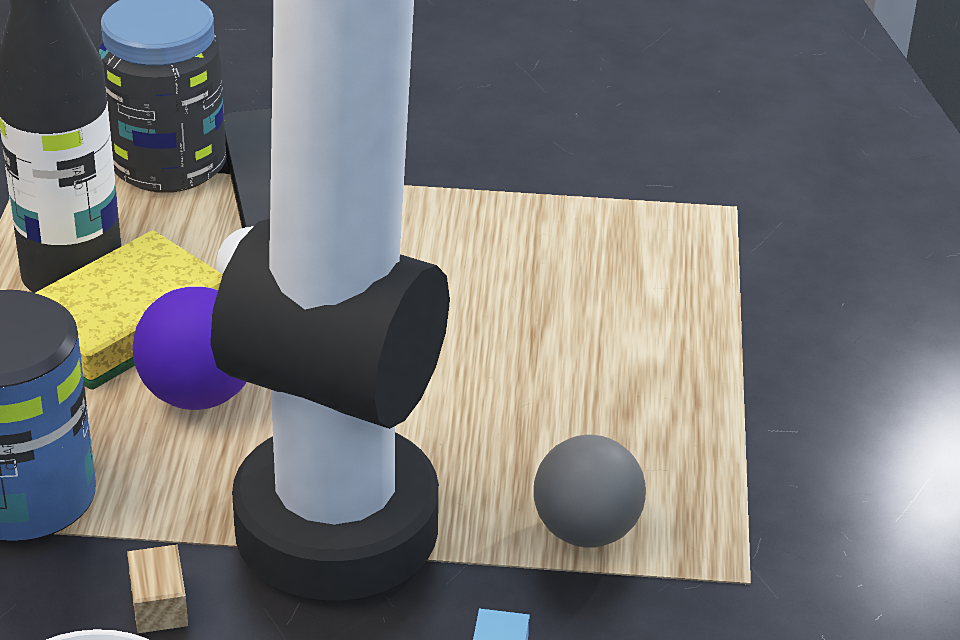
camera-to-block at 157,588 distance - 100.2 cm
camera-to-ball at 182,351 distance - 109.5 cm
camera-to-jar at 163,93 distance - 124.8 cm
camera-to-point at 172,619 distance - 100.8 cm
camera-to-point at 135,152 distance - 127.8 cm
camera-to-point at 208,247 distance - 125.6 cm
